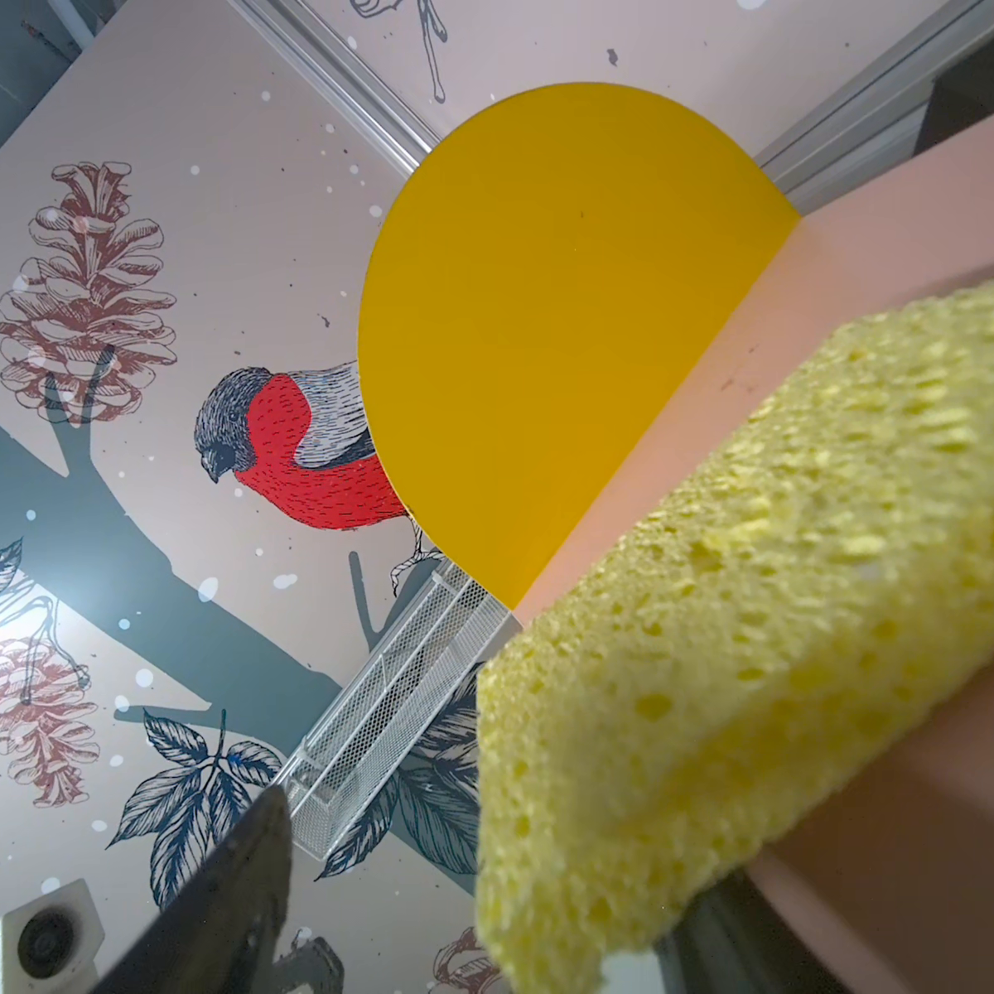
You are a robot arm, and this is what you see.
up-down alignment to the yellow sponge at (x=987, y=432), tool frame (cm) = up by 5.8
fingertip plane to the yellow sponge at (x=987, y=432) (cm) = 1.3
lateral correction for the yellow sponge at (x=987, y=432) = right
